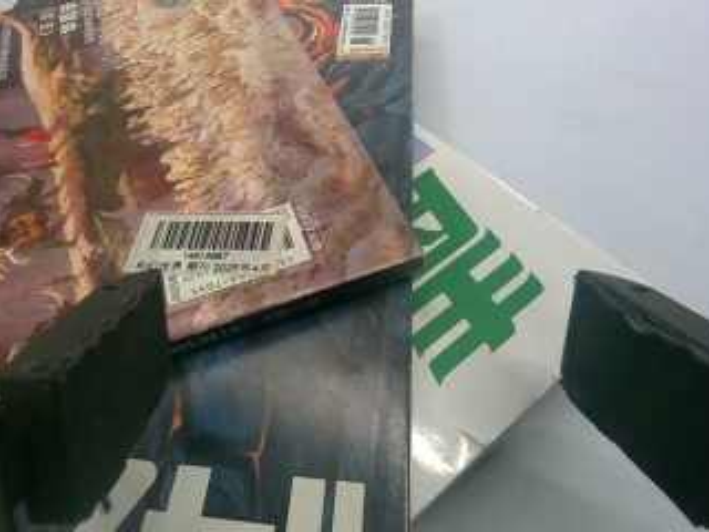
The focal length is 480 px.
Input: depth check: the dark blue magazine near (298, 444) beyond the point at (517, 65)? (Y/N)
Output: N
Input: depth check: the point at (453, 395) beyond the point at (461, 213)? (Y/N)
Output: N
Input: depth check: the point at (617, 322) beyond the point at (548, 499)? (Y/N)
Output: N
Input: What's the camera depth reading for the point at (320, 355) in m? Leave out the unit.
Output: 0.112
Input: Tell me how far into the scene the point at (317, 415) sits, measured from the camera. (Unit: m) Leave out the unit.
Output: 0.104
